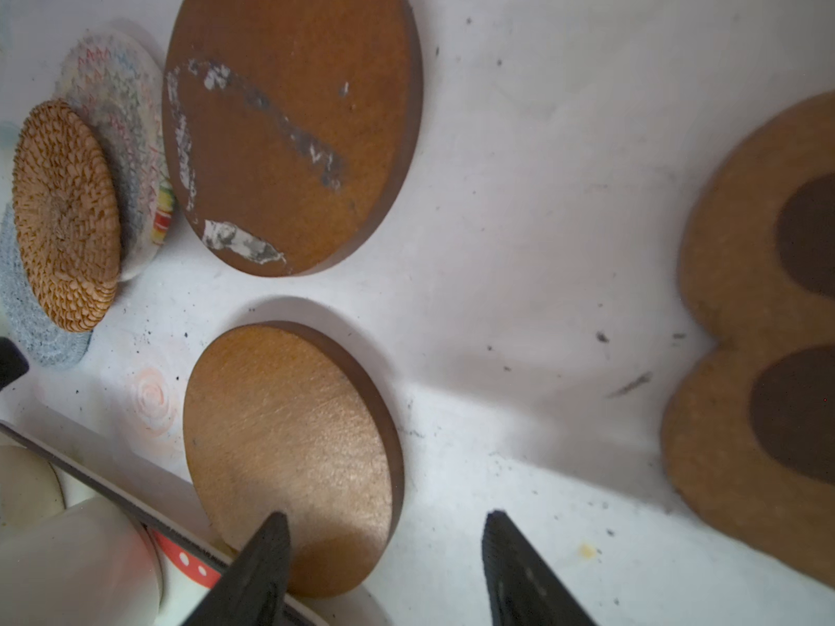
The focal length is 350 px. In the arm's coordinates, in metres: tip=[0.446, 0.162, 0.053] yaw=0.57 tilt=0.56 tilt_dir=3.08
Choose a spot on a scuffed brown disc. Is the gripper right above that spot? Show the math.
Scuffed brown disc: at (289, 431)
Where the gripper would land: (427, 468)
Offset right in the image ~ -0.053 m
Offset up in the image ~ 0.007 m
Image right, in the arm's axes = (cos(yaw), sin(yaw)) = (cos(0.57), sin(0.57)) = (0.842, 0.540)
Image up, in the arm's axes = (-sin(yaw), cos(yaw)) = (-0.540, 0.842)
Move = offset right * image right + offset up * image up = -0.053 * (0.842, 0.540) + 0.007 * (-0.540, 0.842) = (-0.048, -0.023) m
Target = tip + move = (0.446, 0.162) + (-0.048, -0.023) = (0.398, 0.139) m
Distance to move = sqrt((-0.048)**2 + (-0.023)**2) = 0.053 m
Lined up (within 0.02 m)? 0.053 >= 0.02, so no
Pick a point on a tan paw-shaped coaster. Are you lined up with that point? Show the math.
Tan paw-shaped coaster: at (780, 420)
Where the gripper would land: (427, 468)
Offset right in the image ~ 0.085 m
Offset up in the image ~ 0.034 m
Image right, in the arm's axes = (cos(yaw), sin(yaw)) = (cos(0.57), sin(0.57)) = (0.842, 0.540)
Image up, in the arm's axes = (-sin(yaw), cos(yaw)) = (-0.540, 0.842)
Move = offset right * image right + offset up * image up = 0.085 * (0.842, 0.540) + 0.034 * (-0.540, 0.842) = (0.053, 0.075) m
Target = tip + move = (0.446, 0.162) + (0.053, 0.075) = (0.499, 0.237) m
Distance to move = sqrt(0.053**2 + 0.075**2) = 0.092 m
Lined up (within 0.02 m)? 0.092 >= 0.02, so no
